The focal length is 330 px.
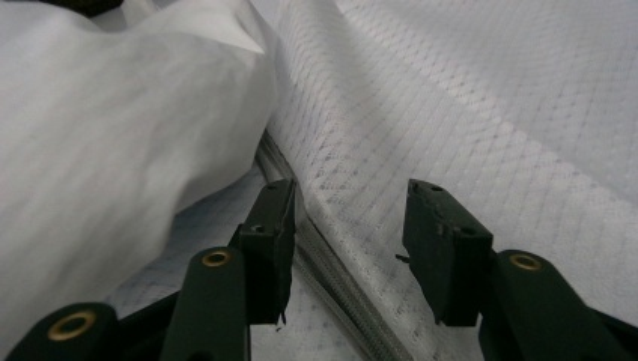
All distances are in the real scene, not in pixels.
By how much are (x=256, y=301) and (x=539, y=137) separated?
0.442 ft

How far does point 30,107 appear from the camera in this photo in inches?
2.77

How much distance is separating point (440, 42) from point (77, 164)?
18.1 cm

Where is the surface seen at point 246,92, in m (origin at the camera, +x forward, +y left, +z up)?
(0.114, 0.025, 0.031)

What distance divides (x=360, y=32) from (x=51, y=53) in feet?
0.552

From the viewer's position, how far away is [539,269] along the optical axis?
0.064 meters

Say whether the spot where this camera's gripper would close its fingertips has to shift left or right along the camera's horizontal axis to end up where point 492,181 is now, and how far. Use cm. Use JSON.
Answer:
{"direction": "right", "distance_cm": 6.1}

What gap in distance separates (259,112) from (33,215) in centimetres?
7.7

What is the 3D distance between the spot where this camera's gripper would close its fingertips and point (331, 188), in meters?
0.006

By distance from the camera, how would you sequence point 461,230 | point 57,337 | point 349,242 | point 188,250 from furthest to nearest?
point 188,250, point 349,242, point 461,230, point 57,337

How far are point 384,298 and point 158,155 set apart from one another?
7.2cm

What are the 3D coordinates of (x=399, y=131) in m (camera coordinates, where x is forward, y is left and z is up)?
(0.151, -0.037, 0.022)

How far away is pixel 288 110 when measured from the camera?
154mm

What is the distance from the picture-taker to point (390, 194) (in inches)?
4.50

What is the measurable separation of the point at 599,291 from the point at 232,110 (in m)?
0.130

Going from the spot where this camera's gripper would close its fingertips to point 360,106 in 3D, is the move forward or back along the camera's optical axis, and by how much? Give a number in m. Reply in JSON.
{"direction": "forward", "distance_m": 0.039}

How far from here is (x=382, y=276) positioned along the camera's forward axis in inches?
3.65

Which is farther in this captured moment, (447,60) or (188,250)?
(447,60)

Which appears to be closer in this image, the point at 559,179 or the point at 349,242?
the point at 349,242

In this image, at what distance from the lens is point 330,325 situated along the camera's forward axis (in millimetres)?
108

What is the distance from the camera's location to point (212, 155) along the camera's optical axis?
10.0cm

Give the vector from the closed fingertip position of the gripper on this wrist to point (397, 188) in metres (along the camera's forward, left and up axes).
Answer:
(0.006, -0.020, 0.003)

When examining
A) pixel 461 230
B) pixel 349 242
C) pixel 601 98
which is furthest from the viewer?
pixel 601 98

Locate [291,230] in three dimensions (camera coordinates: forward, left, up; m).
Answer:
(0.086, 0.007, -0.013)

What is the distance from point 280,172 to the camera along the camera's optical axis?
140 mm

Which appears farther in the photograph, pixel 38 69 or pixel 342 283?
pixel 342 283

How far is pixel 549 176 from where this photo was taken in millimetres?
127
